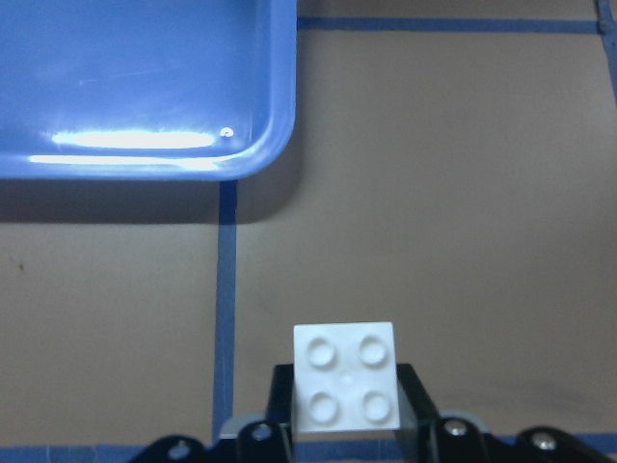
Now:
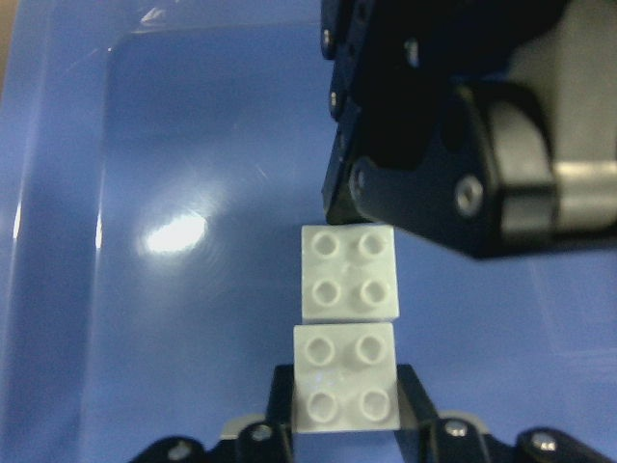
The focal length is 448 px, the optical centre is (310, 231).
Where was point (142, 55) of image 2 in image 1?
out of view
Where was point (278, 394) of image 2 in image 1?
on the gripper
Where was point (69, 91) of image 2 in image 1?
out of view
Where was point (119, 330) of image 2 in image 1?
out of view
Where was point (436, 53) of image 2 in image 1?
out of view
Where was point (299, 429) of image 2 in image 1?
moved
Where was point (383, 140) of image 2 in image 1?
out of view
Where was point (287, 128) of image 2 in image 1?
out of view
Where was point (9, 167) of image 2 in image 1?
out of view
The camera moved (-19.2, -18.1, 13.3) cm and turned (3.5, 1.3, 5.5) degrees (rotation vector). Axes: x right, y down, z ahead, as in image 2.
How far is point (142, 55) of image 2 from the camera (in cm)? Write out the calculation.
Same point in image 1: out of view, so can't triangulate
Depth ≈ 20.1 cm
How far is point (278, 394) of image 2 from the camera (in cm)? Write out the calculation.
Same point in image 1: it moves with the camera, so can't triangulate
Depth ≈ 13.6 cm
